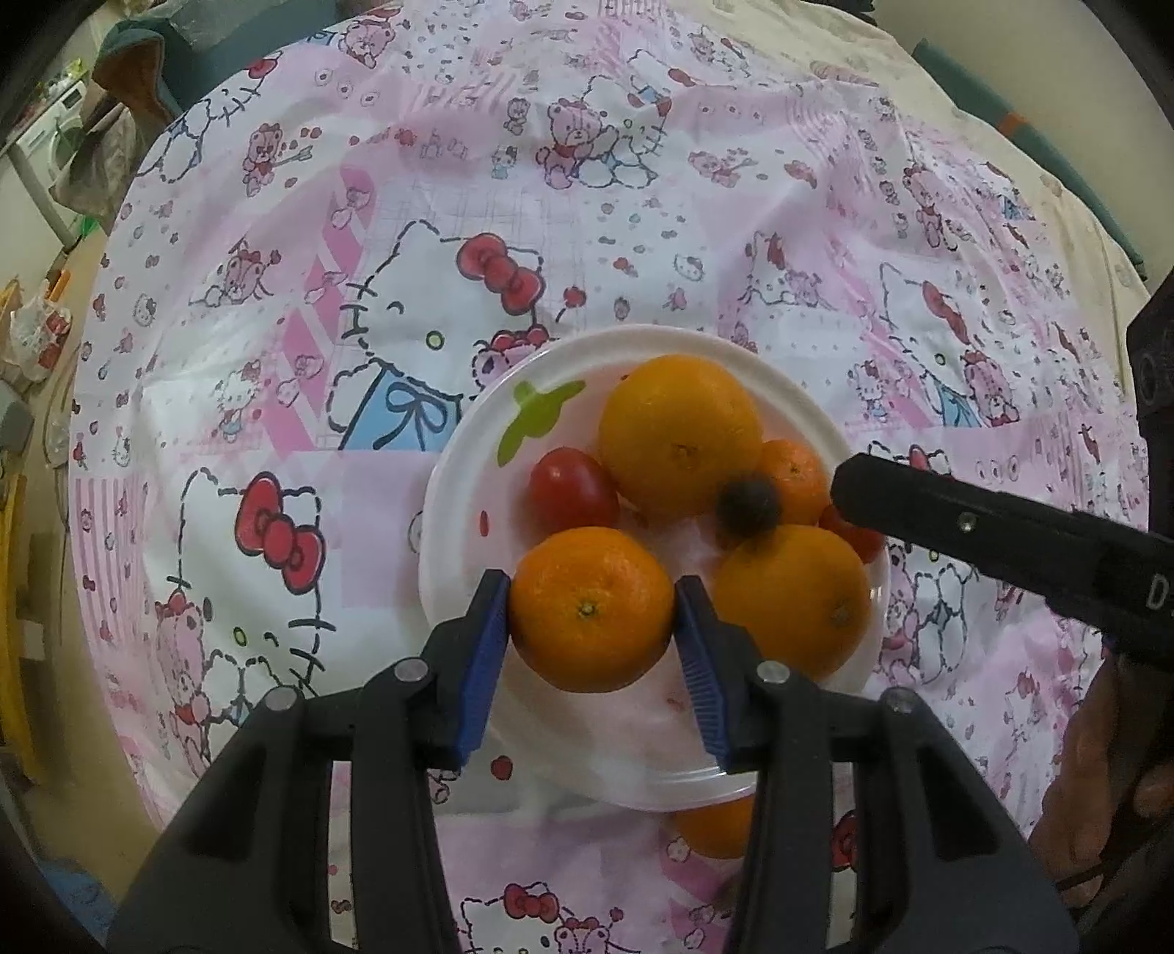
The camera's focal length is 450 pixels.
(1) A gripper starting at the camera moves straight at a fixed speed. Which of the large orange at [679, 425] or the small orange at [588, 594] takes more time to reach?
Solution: The large orange
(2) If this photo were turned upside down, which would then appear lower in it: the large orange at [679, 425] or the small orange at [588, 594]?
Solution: The large orange
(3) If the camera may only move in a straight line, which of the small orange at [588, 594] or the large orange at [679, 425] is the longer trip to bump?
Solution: The large orange
